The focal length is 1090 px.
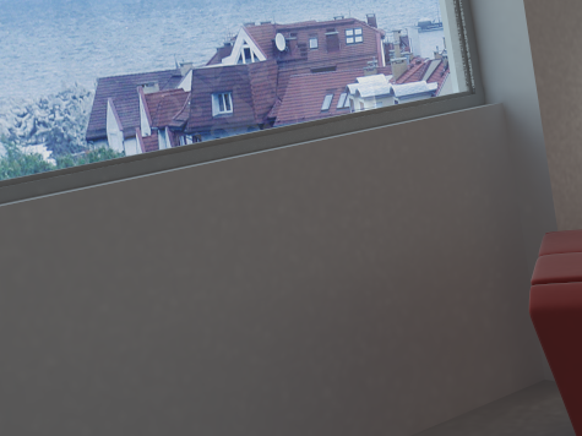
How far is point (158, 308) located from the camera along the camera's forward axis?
12.0ft

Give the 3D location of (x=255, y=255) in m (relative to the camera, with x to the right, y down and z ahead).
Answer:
(-0.13, 0.13, 3.87)

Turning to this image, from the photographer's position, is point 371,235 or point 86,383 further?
point 371,235

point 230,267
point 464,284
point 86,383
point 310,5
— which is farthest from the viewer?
point 464,284

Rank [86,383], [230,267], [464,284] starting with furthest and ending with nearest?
1. [464,284]
2. [230,267]
3. [86,383]

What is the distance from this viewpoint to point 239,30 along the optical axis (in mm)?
3975

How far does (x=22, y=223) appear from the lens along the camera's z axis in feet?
11.2

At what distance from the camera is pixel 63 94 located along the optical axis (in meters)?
3.60

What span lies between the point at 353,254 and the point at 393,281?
0.22 metres

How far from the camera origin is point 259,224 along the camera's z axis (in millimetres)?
3879

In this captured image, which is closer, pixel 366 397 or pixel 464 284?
pixel 366 397

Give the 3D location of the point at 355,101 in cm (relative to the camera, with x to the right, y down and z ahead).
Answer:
(26, -46, 427)

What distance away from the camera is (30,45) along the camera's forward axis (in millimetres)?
3537

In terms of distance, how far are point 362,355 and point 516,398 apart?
30.6 inches

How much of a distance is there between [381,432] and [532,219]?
1.10m

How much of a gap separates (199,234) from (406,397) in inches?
44.1

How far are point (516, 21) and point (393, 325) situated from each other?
4.35 feet

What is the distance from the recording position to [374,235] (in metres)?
4.17

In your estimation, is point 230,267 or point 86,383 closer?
point 86,383

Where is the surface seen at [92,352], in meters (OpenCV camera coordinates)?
(-0.64, 0.43, 3.54)

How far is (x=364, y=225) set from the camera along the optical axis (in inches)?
163

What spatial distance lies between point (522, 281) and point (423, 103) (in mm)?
871

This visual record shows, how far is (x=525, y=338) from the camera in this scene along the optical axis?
15.1ft
